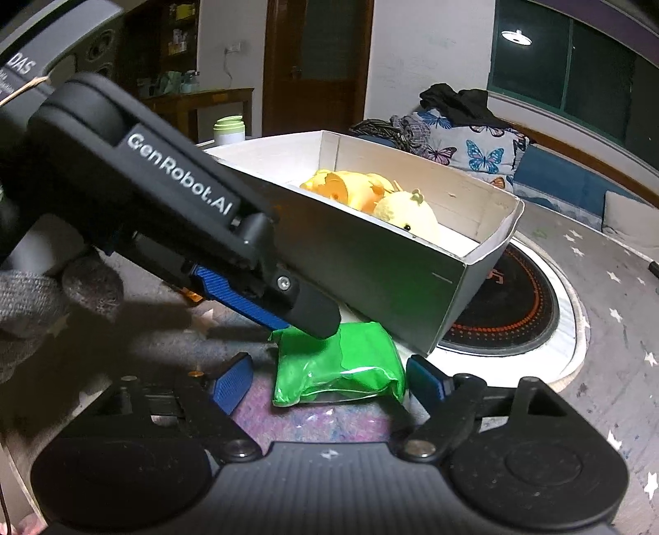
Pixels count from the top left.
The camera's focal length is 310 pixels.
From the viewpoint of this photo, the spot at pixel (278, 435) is 14 cm away.
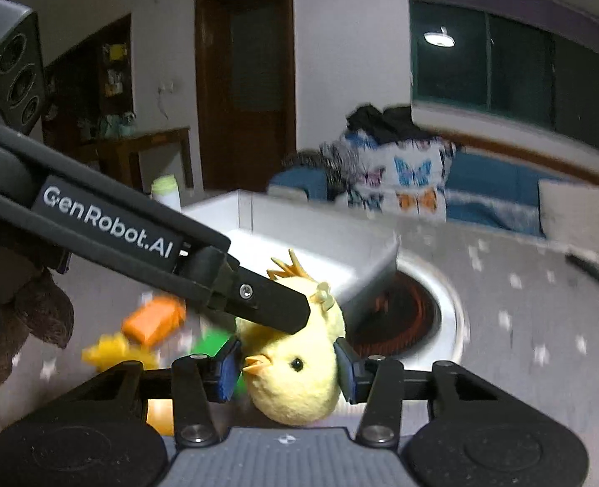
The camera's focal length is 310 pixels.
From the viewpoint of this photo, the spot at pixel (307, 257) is 49 cm away.
